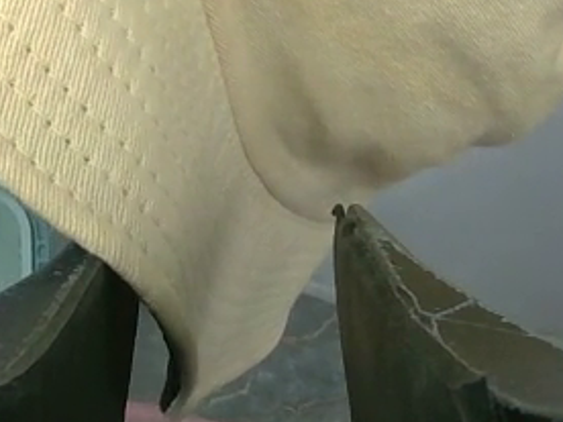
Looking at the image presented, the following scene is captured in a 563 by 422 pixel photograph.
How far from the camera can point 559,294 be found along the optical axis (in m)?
0.691

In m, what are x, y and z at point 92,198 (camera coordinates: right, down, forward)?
(-0.028, -0.002, 0.116)

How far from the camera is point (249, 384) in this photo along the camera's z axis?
70.5cm

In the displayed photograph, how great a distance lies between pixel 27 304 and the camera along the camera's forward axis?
96 mm

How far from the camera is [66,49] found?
10.9cm

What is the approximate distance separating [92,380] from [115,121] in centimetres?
4.2

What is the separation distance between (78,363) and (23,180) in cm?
3.6

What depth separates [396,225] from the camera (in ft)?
2.199

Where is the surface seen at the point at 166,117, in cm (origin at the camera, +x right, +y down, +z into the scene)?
(-1.8, -1.5, 12.5)

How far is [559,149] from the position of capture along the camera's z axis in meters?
0.553

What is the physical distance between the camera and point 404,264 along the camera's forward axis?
0.114 m

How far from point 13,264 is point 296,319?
25.9 centimetres

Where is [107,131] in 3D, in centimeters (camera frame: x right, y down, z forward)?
(-2.6, -1.2, 11.6)

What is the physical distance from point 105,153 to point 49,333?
0.118ft

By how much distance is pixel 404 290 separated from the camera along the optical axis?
10.3cm

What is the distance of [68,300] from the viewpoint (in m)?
0.098
